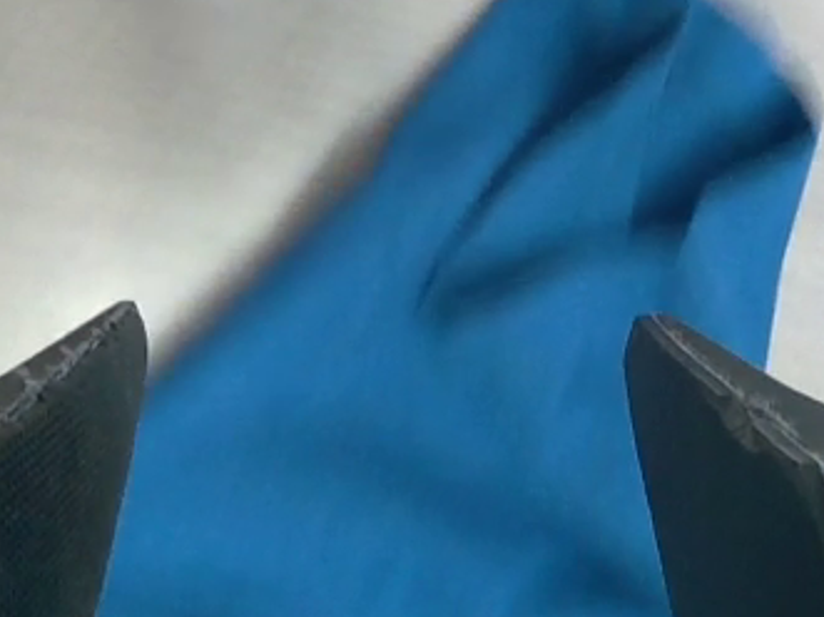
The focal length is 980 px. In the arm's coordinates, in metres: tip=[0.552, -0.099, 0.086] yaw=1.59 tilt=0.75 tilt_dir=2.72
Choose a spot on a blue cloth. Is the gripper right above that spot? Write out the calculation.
Blue cloth: at (382, 588)
Going straight down, the gripper lands at: (285, 234)
Error right in the image ≈ 0.021 m
Error up in the image ≈ -0.089 m
Image right, in the arm's axes = (cos(yaw), sin(yaw)) = (cos(1.59), sin(1.59)) = (-0.019, 1.000)
Image up, in the arm's axes = (-sin(yaw), cos(yaw)) = (-1.000, -0.019)
Move = error right × image right + error up × image up = 0.021 × (-0.019, 1.000) + (-0.089) × (-1.000, -0.019) = (0.089, 0.023) m
Target = tip + move = (0.552, -0.099) + (0.089, 0.023) = (0.641, -0.076) m
Distance to move = √(0.089² + 0.023²) = 0.092 m
Lined up (within 0.02 m)? 0.092 ≥ 0.02, so no
